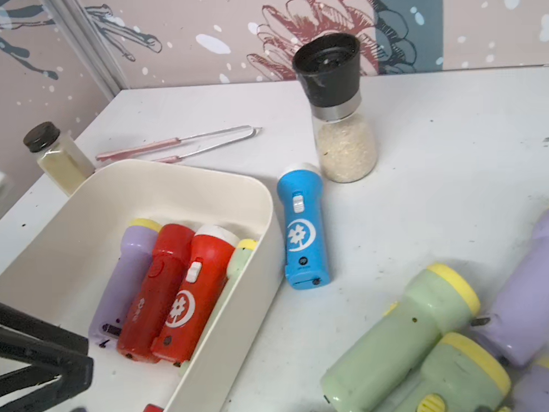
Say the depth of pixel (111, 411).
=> It's 32 centimeters away.
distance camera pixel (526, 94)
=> Its depth is about 41 centimeters.
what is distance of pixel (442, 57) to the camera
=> Maybe 50 centimeters.
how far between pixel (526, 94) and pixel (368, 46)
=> approx 22 centimeters
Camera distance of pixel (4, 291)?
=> 37 centimeters, roughly.
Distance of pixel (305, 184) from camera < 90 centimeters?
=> Yes
